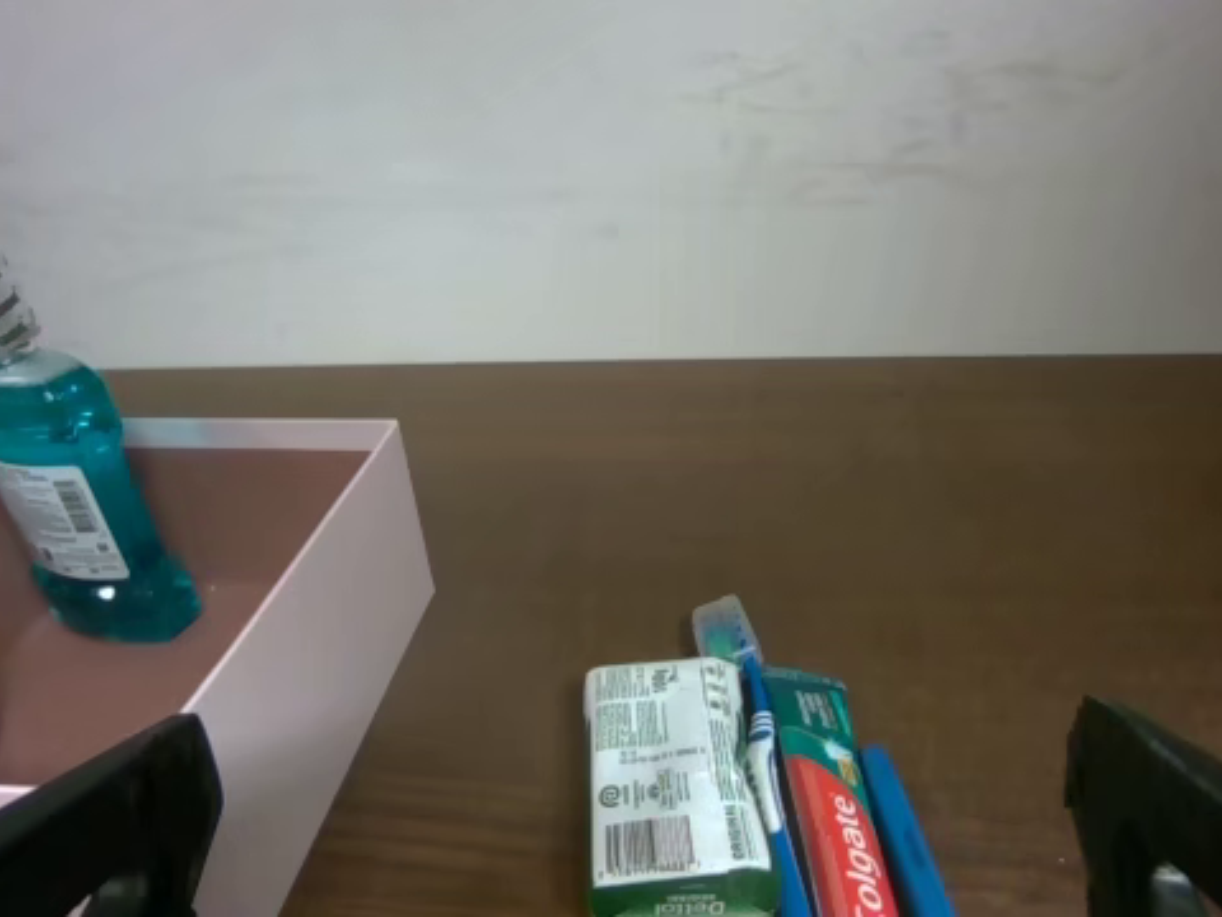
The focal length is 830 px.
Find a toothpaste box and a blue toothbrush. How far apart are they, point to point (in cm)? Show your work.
Toothpaste box: pixel (849, 869), depth ≈ 24.3 cm
Blue toothbrush: pixel (724, 632), depth ≈ 34.4 cm
Gap across the image ≈ 5.4 cm
Depth gap = 34.4 - 24.3 = 10.1 cm
Straight-line distance = √(gap across the image² + depth gap²) = √(5.4² + 10.1²) = 11.5 cm
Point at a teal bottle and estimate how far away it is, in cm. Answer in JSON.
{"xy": [26, 406], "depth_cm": 31.2}
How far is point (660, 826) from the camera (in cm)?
24.6
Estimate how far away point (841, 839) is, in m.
0.252
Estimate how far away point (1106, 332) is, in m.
0.587
